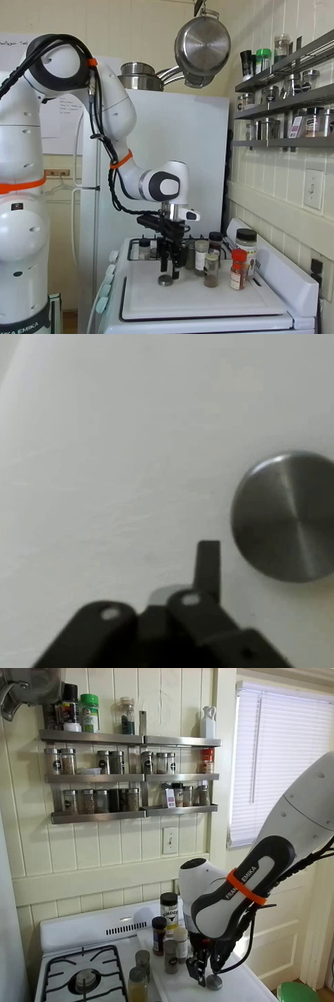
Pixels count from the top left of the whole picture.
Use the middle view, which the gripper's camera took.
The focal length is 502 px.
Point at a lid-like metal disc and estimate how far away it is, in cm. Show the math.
Position in the image: (298, 517)
Endpoints: (298, 451), (298, 582)
Apparent span = 582 - 451 = 131 px
Physical span ≈ 4.4 cm
Depth = focal length × physical span / apparent span = 502 × 4.4 / 131 = 16.9 cm
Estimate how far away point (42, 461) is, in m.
0.185
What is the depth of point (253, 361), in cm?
16.9
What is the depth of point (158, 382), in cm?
17.4
